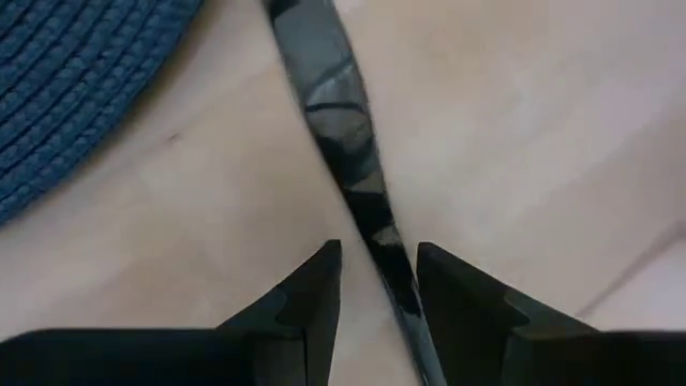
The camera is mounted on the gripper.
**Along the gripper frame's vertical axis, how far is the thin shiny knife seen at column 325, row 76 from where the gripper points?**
Up 5.2cm

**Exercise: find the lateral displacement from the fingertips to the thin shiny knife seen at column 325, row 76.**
Left 1.6cm

